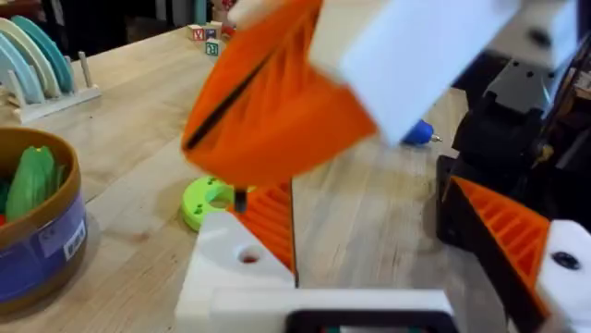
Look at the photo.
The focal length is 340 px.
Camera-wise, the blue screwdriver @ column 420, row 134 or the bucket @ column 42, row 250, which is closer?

The closer one is the bucket.

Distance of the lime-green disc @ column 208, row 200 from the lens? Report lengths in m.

Approximately 0.394 meters.

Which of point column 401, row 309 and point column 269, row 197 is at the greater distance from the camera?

It's point column 269, row 197.

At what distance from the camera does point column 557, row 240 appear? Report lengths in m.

I'd say 0.092 meters.

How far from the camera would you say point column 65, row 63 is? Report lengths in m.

I'd estimate 0.490 meters.

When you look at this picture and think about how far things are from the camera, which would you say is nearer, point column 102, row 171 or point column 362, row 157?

Point column 102, row 171 is nearer.

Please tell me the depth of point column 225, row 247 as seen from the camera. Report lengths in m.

About 0.086 meters.

